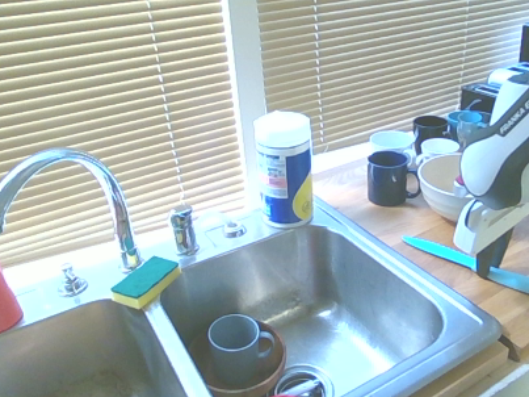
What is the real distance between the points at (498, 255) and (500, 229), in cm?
8.7
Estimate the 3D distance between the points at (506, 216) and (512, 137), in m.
0.25
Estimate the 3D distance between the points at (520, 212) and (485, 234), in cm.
9.7
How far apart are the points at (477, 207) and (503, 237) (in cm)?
13.3
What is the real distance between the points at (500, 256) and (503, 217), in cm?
10.7
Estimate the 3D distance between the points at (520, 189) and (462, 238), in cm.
17.3
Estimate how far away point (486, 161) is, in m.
0.61
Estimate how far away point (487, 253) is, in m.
0.82
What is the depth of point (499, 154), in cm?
59.6
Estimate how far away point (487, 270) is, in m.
0.85
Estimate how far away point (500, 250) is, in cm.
84.9
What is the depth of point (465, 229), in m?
0.75
